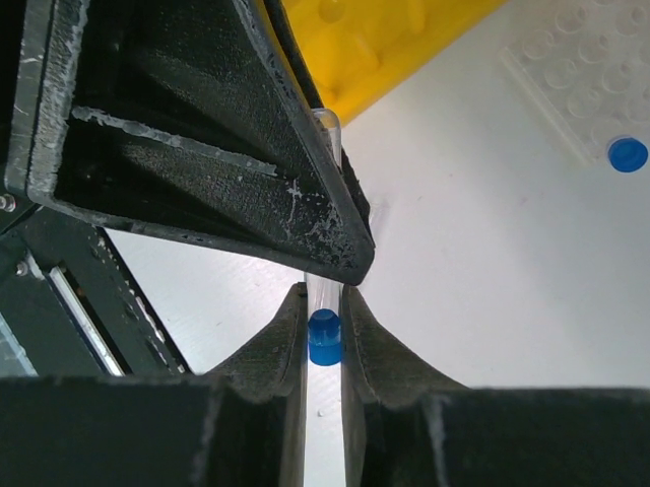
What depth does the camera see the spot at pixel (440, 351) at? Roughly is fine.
About 11 inches.

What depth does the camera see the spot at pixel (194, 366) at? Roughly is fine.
About 13 inches.

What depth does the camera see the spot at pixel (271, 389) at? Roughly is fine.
About 3 inches.

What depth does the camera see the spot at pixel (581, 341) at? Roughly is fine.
About 10 inches.

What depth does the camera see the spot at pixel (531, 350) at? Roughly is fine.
About 10 inches.

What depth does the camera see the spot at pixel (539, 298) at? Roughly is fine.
About 10 inches.

